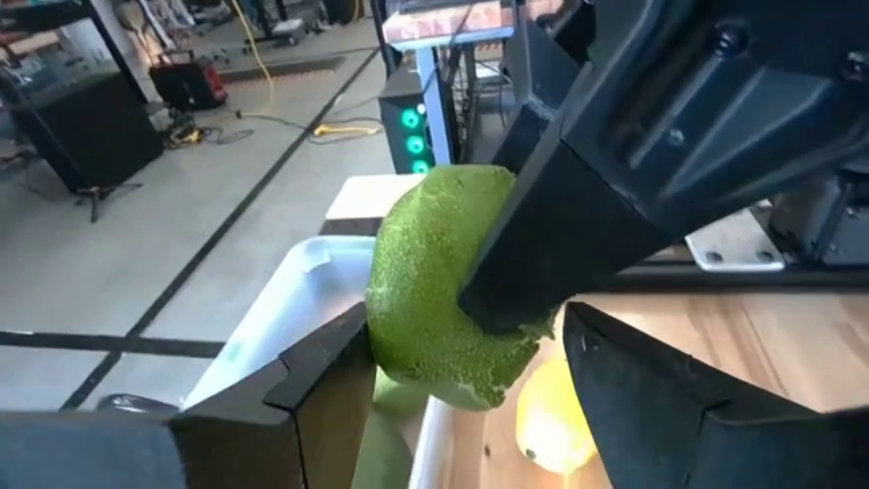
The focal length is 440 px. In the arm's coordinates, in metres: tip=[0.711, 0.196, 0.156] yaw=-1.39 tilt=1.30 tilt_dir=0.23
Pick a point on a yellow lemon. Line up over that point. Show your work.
Yellow lemon: at (553, 433)
Going straight down, the gripper lands at: (478, 325)
Error right in the picture ≈ 0.021 m
Error up in the picture ≈ 0.039 m (as if seen from straight overhead; perspective puts the point's pixel below the landing spot)
Picture right, in the arm's axes = (cos(yaw), sin(yaw)) = (cos(-1.39), sin(-1.39)) = (0.180, -0.984)
Picture up, in the arm's axes = (-sin(yaw), cos(yaw)) = (0.984, 0.180)
Move = error right × picture right + error up × picture up = 0.021 × (0.180, -0.984) + 0.039 × (0.984, 0.180) = (0.042, -0.014) m
Goal = tip + move = (0.711, 0.196) + (0.042, -0.014) = (0.753, 0.182) m
Distance to move = √(0.042² + (-0.014)²) = 0.044 m
Lined up before moving (within 0.02 m)? 0.044 ≥ 0.02, so no
